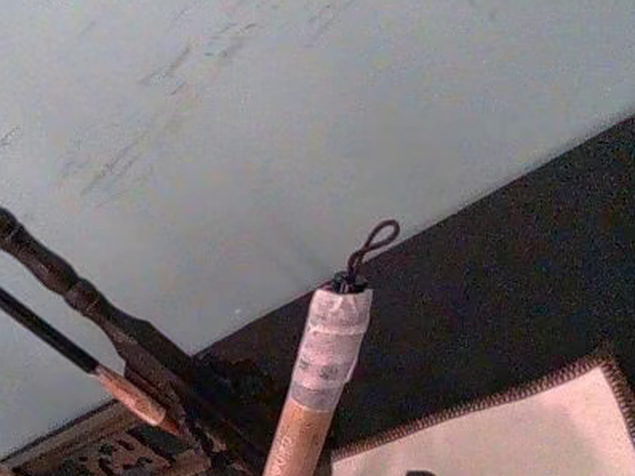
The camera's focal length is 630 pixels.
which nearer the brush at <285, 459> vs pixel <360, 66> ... the brush at <285, 459>
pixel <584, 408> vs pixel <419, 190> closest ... pixel <584, 408>
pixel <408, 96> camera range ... 37.6 centimetres
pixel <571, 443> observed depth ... 25.0 centimetres
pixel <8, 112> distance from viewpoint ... 39.5 centimetres
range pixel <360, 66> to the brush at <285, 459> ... 25.5 centimetres
